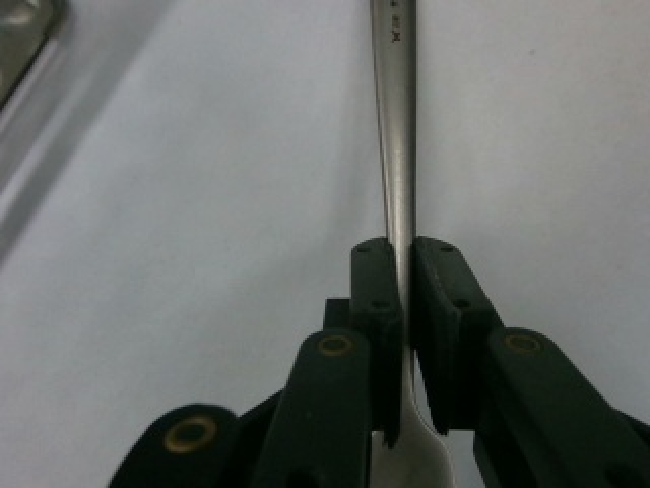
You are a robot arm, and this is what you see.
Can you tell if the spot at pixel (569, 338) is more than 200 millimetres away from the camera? no
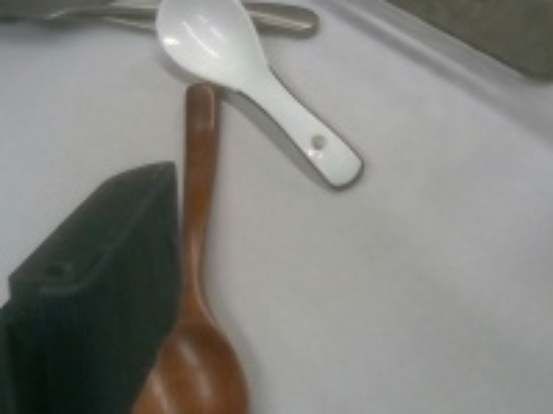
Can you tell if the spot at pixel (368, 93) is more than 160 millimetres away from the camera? yes
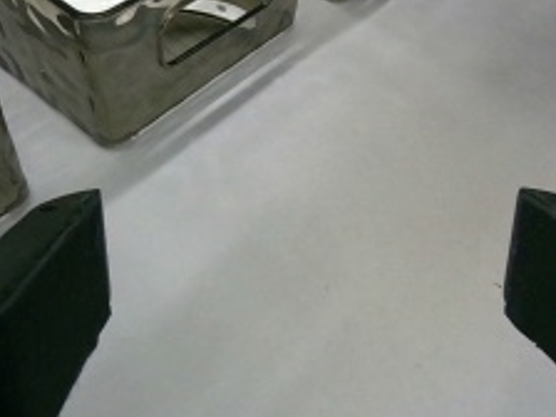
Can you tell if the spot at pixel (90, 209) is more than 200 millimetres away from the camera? no
